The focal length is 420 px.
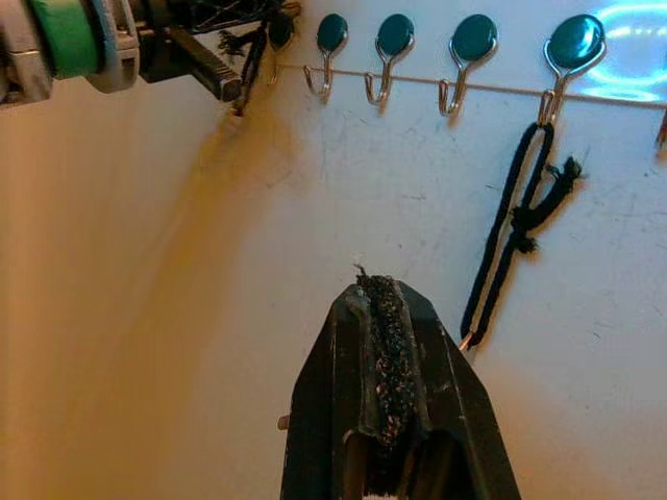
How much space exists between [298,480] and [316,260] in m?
0.16

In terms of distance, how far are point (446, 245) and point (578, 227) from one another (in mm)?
47

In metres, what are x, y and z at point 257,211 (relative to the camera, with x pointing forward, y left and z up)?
(0.246, 0.050, 0.013)

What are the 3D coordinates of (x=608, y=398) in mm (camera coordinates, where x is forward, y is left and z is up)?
(131, -84, -52)

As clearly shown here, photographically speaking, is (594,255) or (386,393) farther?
(594,255)

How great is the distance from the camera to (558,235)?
14.3cm

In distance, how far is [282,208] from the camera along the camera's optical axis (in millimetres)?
233

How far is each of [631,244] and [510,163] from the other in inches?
1.86

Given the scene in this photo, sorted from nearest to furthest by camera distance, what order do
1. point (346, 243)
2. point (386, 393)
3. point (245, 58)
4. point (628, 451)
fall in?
point (386, 393), point (628, 451), point (346, 243), point (245, 58)

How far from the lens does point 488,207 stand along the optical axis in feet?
0.52

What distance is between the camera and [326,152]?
0.698 ft

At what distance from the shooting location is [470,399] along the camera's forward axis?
7.0 centimetres

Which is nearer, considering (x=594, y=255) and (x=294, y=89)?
(x=594, y=255)

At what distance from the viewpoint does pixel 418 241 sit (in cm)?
17.7

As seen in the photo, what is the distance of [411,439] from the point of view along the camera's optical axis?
67 millimetres

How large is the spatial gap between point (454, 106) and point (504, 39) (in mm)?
29

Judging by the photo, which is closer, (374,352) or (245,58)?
(374,352)

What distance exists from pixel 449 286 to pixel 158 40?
0.17m

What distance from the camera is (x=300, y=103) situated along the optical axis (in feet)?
0.74

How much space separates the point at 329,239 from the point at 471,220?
74 mm

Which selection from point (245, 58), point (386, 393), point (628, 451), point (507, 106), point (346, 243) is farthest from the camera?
point (245, 58)

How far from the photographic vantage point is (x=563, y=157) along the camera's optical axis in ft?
0.47

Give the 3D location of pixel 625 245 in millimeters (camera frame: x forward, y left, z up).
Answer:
(132, -89, -4)
